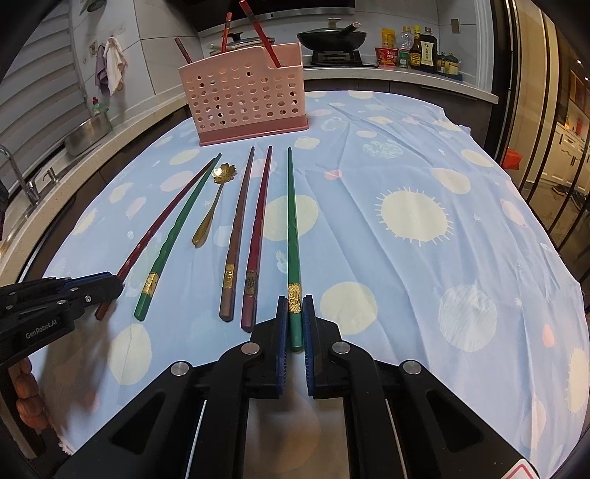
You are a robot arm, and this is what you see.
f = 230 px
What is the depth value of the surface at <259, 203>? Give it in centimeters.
Its depth is about 19.8 cm.
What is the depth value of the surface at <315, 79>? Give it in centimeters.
Its depth is about 64.0 cm.
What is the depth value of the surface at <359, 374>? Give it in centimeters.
Its depth is about 6.3 cm.
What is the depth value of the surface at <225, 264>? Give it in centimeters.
Its depth is about 15.7 cm.
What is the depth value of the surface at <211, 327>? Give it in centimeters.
Its depth is about 12.5 cm.
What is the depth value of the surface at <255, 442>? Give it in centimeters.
Its depth is about 8.0 cm.
